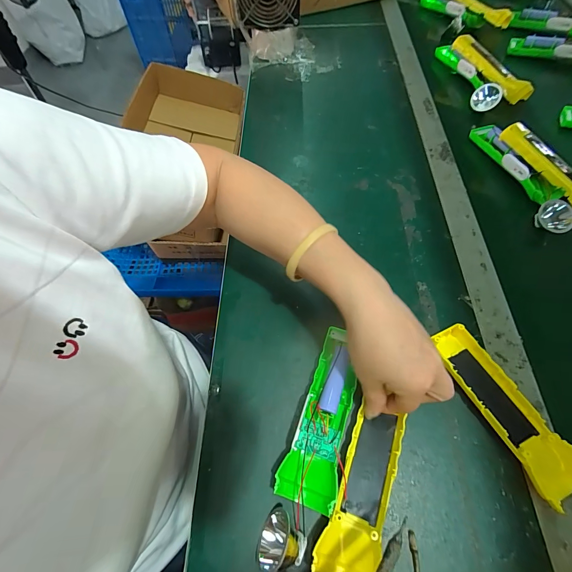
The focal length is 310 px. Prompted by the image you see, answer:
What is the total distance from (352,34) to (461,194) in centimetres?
48.6

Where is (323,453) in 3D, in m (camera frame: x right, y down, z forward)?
(0.033, 0.147, 0.269)

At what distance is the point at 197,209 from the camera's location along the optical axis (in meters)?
0.276

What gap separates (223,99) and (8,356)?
0.753m

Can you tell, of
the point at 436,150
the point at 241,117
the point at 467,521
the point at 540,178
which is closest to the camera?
the point at 467,521

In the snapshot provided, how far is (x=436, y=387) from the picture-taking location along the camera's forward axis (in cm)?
25.9

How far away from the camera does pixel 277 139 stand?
0.518 m

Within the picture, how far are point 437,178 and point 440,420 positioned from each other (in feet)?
1.133

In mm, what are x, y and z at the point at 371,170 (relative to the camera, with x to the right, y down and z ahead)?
(131, -176, 470)

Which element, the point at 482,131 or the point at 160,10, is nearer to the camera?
the point at 482,131

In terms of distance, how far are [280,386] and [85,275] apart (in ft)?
0.693

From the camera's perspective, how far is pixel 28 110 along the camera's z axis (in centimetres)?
18.4

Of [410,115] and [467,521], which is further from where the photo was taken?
[410,115]

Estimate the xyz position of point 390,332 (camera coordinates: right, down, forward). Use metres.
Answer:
(0.081, 0.036, 0.235)

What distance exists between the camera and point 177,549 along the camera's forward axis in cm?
34.1

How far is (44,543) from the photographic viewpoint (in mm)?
171

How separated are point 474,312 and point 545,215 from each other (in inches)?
7.29

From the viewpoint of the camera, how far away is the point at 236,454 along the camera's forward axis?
29.4cm

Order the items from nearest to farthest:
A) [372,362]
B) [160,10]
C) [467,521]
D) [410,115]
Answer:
[372,362], [467,521], [410,115], [160,10]

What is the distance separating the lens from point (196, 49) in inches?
38.32

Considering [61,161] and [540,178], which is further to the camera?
[540,178]

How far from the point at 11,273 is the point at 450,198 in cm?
49.0

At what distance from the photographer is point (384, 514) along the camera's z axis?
0.827 feet
